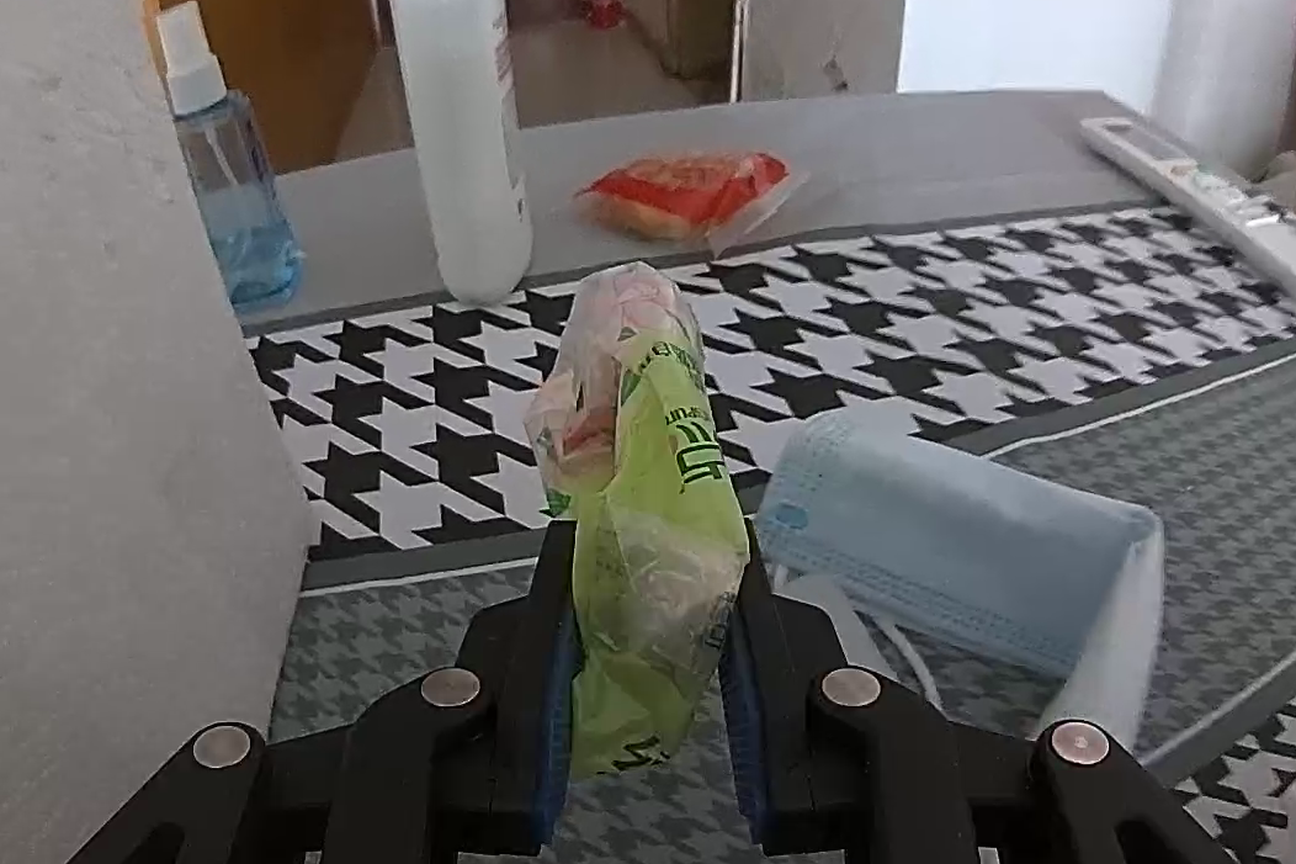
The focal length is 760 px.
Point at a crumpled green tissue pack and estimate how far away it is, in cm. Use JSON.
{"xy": [648, 525], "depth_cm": 9.3}
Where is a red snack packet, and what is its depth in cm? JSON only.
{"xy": [691, 192], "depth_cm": 30.3}
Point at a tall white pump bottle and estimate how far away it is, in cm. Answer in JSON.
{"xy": [463, 106], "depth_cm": 23.7}
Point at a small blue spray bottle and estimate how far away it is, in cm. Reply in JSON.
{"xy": [229, 180], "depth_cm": 26.0}
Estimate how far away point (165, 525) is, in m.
0.119
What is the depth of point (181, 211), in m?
0.132
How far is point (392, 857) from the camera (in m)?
0.053
